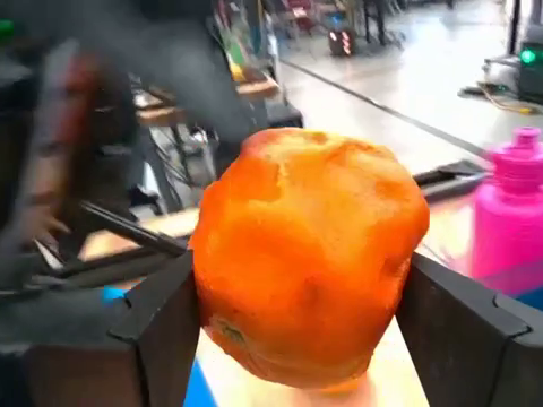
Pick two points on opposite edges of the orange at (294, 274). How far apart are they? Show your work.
Physical size: about 6.7 cm
Opposite edges: (261, 377), (340, 136)
Apparent size = sqrt((340 - 261)^2 + (377 - 136)^2) = 254 px
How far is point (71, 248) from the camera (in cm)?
14.9
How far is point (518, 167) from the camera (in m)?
0.315
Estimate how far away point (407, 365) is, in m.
0.366
